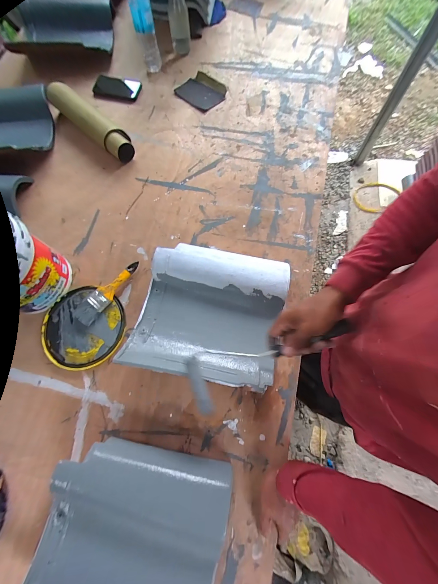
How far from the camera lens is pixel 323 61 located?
0.79 metres

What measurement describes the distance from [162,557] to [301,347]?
43.0 cm

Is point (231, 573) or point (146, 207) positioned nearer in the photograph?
point (231, 573)

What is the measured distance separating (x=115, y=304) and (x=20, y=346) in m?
0.25

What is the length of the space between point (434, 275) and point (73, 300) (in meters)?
0.67

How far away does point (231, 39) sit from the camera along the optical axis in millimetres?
844

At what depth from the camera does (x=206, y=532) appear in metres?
0.38

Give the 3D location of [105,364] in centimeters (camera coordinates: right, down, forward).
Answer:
(-26.0, 16.5, 50.4)

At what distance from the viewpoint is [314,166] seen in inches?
26.02

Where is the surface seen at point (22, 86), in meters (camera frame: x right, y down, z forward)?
(-0.649, -0.681, 0.727)

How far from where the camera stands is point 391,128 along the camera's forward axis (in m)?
1.71

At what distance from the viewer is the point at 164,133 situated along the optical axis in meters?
0.71

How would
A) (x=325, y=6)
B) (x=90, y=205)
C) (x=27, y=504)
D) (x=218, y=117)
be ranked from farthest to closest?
(x=325, y=6)
(x=218, y=117)
(x=90, y=205)
(x=27, y=504)

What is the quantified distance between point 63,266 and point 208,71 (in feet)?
2.79

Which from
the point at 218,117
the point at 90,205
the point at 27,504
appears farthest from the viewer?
the point at 218,117

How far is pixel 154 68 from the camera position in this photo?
798mm

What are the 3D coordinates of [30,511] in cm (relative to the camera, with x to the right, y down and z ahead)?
(-37.3, 43.2, 43.4)

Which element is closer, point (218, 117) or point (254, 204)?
point (254, 204)

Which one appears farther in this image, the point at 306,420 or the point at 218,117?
the point at 306,420

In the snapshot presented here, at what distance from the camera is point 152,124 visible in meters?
0.73

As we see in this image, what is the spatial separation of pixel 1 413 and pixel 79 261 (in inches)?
14.96

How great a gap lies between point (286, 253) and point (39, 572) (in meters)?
0.79

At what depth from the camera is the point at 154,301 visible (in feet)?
1.72
